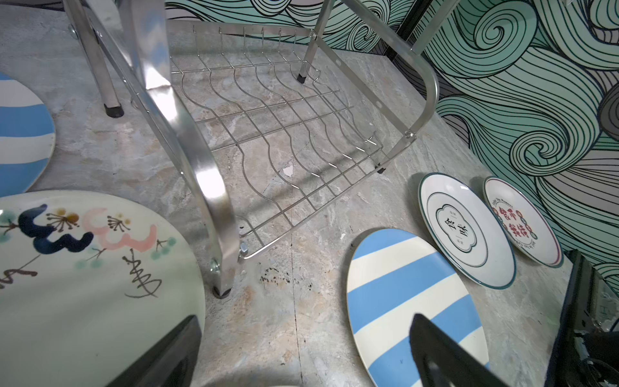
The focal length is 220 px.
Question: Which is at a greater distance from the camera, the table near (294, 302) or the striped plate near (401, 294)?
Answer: the striped plate

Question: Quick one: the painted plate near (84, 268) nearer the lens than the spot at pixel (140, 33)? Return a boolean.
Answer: false

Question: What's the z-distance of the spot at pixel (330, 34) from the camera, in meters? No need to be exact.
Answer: about 0.59 m

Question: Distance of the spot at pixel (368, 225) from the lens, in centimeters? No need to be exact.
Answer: about 31 cm

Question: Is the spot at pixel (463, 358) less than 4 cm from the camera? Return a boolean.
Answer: false

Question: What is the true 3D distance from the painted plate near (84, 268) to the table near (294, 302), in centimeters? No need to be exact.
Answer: about 18 cm

